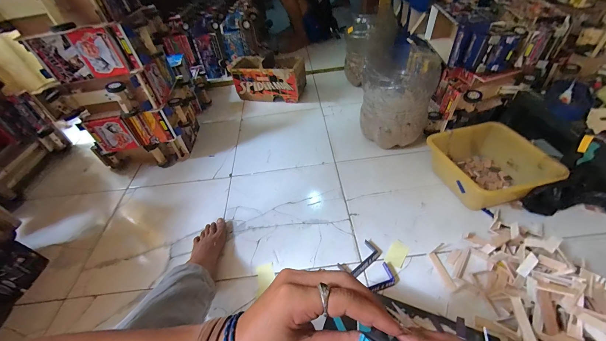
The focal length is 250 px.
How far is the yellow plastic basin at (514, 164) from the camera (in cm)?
78.8
